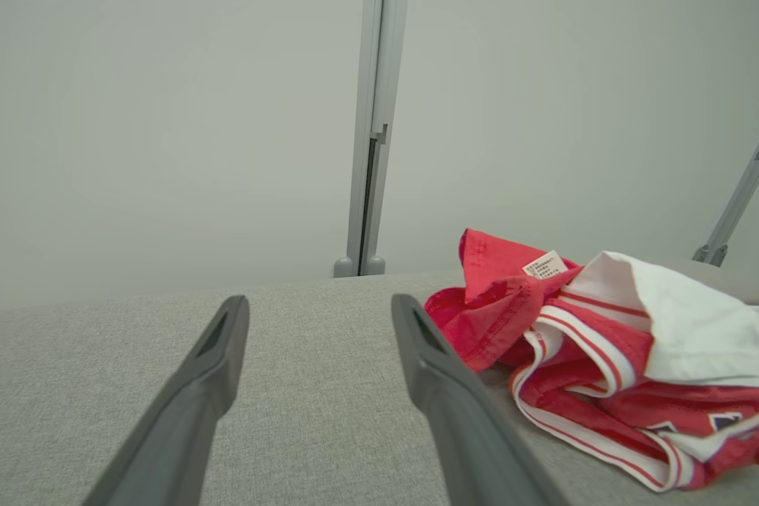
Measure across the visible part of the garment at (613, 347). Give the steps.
True span ~ 12.6 cm
Edge pixels: (601, 460), (624, 256)
Span in pixels = sqrt((624 - 601)**2 + (460 - 256)**2) = 205 px
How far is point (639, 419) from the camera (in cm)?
21.0
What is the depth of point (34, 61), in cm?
49.9
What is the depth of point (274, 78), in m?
0.58
